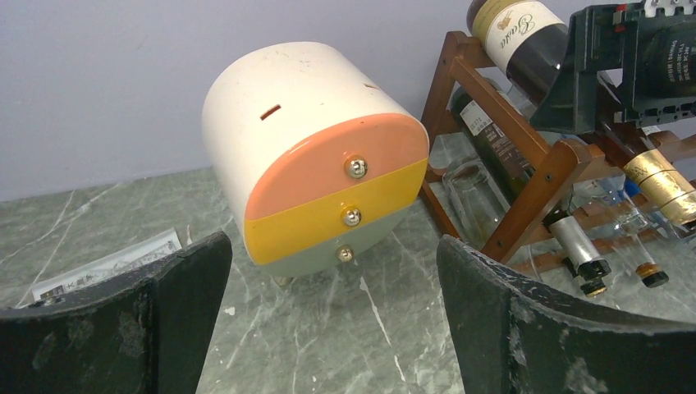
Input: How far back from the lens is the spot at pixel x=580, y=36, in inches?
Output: 11.4 inches
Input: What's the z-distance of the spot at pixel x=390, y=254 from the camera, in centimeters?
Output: 52.8 centimeters
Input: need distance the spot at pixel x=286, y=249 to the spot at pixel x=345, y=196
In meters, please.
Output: 0.088 meters
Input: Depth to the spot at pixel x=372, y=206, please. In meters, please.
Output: 0.415 meters
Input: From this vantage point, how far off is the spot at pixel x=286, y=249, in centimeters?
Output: 39.1 centimeters
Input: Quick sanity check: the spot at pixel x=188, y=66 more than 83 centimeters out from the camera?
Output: no
